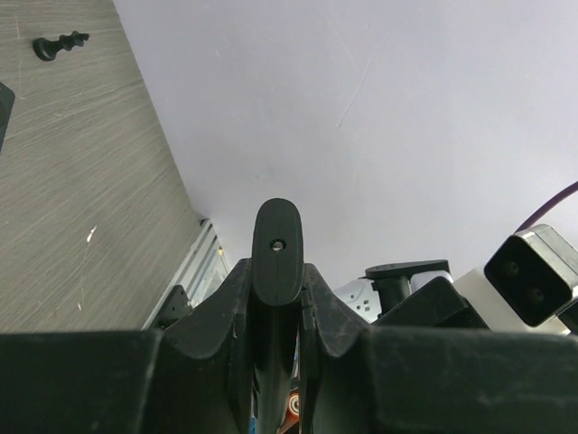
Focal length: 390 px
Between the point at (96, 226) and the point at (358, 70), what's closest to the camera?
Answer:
The point at (96, 226).
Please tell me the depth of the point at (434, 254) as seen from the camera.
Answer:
815 mm.
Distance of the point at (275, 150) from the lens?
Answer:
736 mm.
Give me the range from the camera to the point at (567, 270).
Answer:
200 mm.
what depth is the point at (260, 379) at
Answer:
118 mm.
